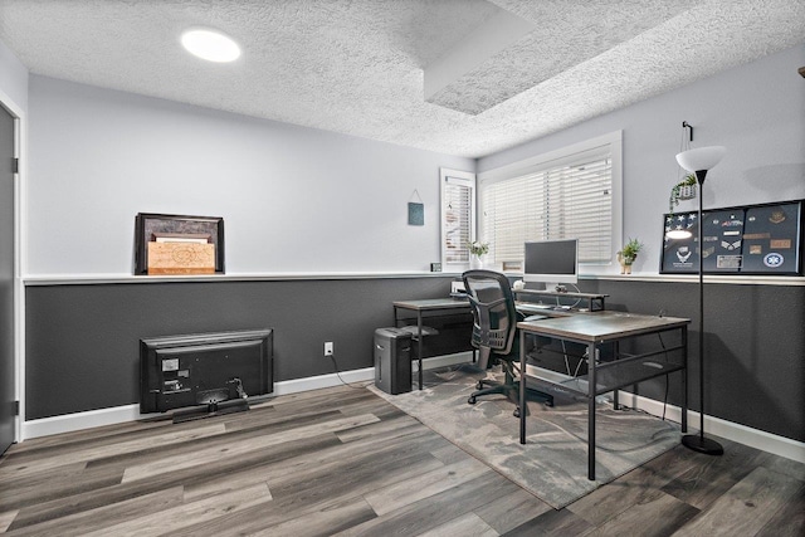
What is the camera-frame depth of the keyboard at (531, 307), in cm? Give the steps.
Edge pixels: (515, 306), (551, 311)
Real size across the view: about 31.3 cm
Size in pixels = sqrt((551 - 515)^2 + (311 - 306)^2) = 36 px
Focal length: about 370 px
Distance from the camera = focal length * real size / size in pixels = 370 * 31.3 / 36 = 321.7 cm
